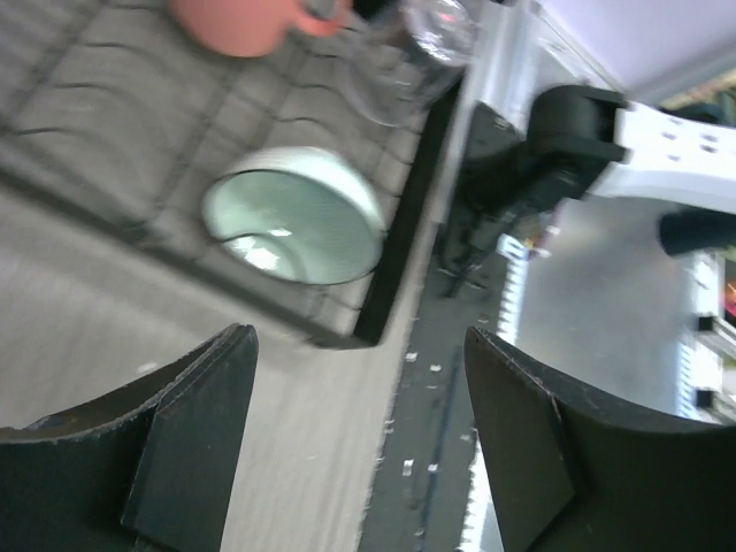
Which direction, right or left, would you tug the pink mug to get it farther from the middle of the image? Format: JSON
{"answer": "left"}
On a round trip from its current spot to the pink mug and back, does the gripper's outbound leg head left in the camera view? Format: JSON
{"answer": "yes"}
